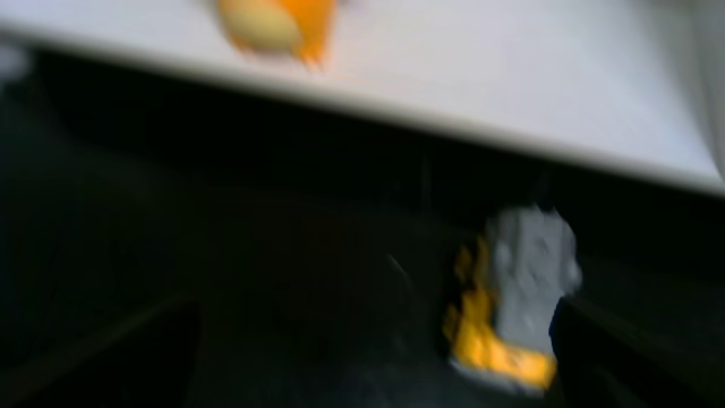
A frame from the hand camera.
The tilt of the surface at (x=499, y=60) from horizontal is 0°.
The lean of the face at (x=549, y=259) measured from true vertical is 88°.
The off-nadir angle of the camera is 22°.
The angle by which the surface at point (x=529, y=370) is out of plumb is 42°.
